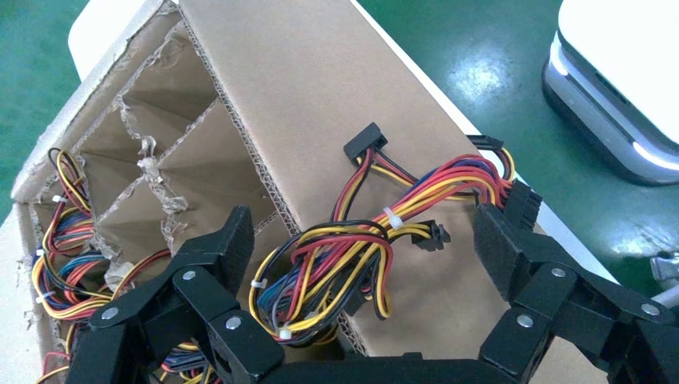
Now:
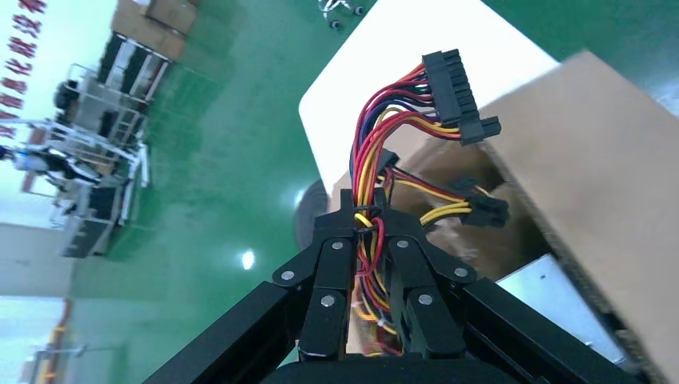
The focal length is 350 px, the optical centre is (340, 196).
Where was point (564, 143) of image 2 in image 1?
[289, 42]
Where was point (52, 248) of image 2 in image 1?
out of view
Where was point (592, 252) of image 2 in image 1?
[299, 184]
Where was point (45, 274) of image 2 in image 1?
out of view
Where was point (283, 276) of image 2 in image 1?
on the gripper
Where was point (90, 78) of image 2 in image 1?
out of view
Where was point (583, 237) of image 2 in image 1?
[292, 164]
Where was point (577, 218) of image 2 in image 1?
[289, 139]
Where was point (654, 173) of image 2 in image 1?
[383, 78]
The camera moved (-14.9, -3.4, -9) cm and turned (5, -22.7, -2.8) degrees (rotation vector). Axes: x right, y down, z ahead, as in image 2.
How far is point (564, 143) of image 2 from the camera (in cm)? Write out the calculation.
In image 1: (289, 42)
Lens distortion: small
Corrected for the turn = (289, 42) rotated by (-5, 22.7, 2.8) degrees = (436, 75)
Parallax in x = 436 - 564 = -128 px
Pixels from centre = 436 - 340 = 96 px
Depth = (focal length · move right - pixels from centre · move ahead) / parallax = (350 · (-14.9) - 96 · (-9)) / (-128) = (-5215 - (-864)) / (-128) = -4351 / (-128) = 34.0 cm
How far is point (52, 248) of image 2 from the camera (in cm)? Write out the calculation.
In image 1: out of view, so can't triangulate
Depth ≈ 608.0 cm
